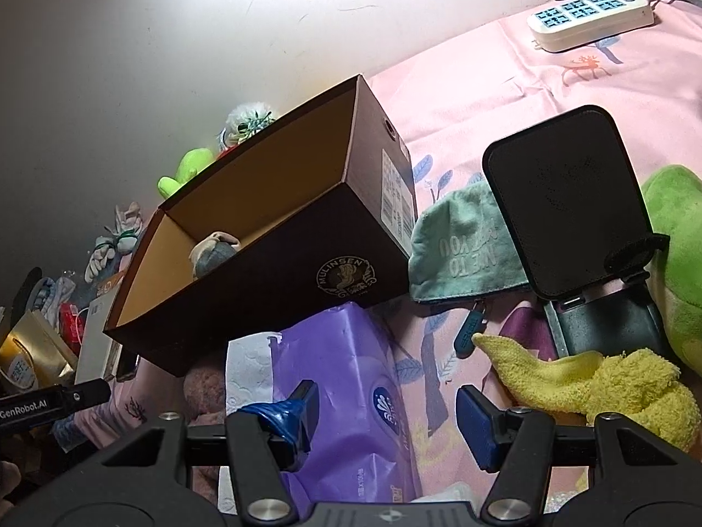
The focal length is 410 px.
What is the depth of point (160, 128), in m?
0.694
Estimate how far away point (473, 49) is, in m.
0.530
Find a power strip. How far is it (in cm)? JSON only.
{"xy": [592, 17], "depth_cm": 38.2}
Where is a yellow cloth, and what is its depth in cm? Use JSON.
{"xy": [639, 385], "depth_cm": 16.0}
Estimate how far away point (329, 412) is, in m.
0.217
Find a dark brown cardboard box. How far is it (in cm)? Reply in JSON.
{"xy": [343, 224], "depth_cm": 26.8}
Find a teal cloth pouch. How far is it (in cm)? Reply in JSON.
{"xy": [464, 256], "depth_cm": 29.0}
